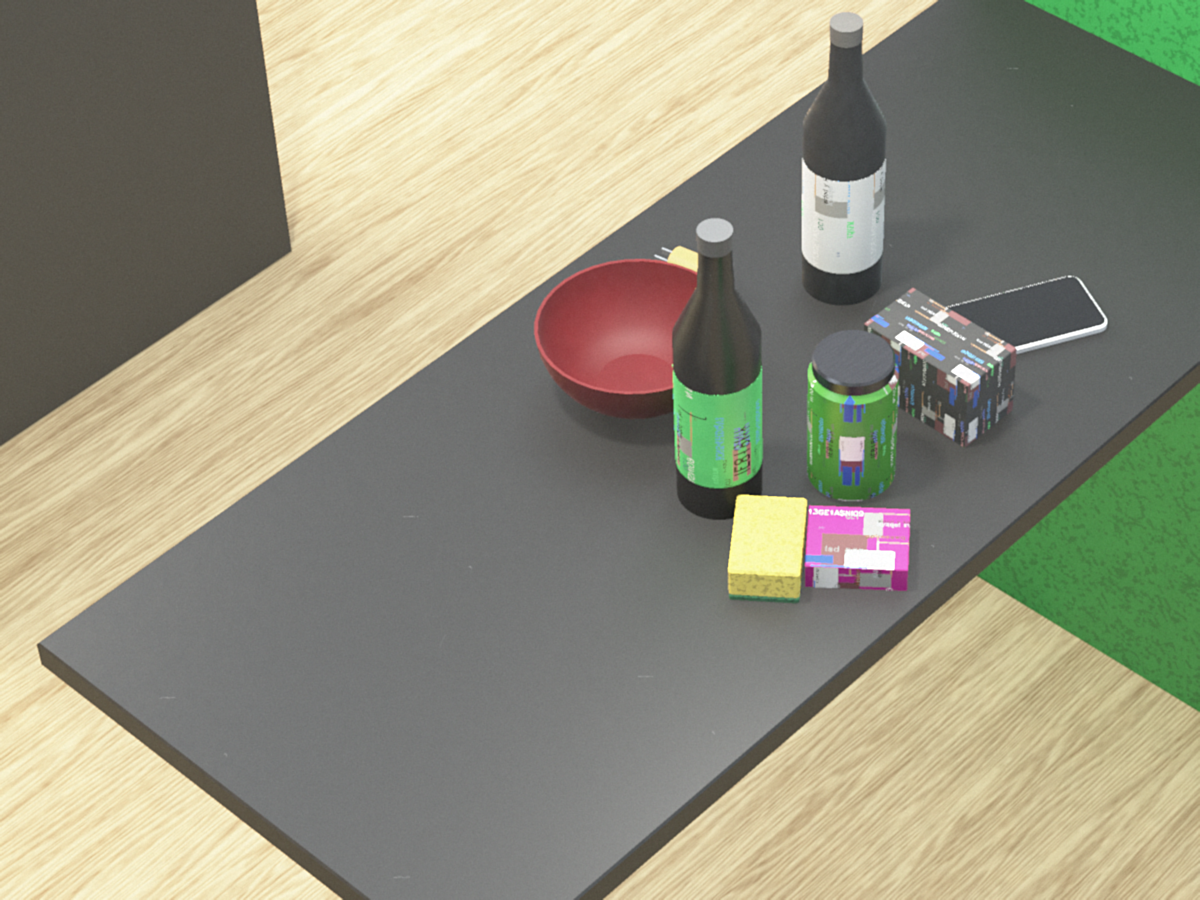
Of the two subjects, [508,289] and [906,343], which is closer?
[906,343]

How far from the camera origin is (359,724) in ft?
8.618

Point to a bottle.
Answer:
[843, 177]

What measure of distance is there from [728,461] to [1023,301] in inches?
15.50

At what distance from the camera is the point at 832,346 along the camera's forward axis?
8.942 feet

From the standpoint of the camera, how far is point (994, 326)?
9.631ft

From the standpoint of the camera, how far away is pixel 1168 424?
11.528 feet

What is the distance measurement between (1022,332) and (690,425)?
1.280ft

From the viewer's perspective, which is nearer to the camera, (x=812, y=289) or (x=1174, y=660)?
(x=812, y=289)

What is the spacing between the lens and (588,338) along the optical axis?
2931 millimetres

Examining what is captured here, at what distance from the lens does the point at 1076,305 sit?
2.952m

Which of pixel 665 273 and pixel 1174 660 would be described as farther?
pixel 1174 660

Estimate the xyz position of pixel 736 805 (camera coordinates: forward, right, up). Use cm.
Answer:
(368.4, 15.9, -41.4)

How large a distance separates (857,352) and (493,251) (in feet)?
5.723

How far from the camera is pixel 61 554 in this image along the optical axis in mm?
4021

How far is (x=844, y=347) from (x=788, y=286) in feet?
0.936

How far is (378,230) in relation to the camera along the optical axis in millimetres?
4455

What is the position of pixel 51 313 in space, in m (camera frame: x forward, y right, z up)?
(4.115, -0.713, 0.177)
